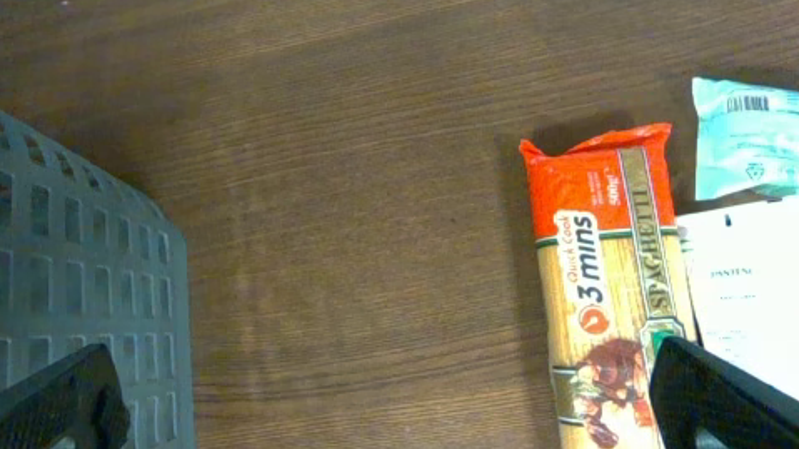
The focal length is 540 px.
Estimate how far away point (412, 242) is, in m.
0.383
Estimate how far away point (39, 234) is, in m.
0.245
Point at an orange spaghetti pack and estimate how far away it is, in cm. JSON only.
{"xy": [608, 239], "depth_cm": 32.2}
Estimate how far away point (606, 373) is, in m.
0.305
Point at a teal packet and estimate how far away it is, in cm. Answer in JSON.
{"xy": [789, 142], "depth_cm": 32.0}
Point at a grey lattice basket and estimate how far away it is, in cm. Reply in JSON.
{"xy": [22, 256], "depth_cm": 23.2}
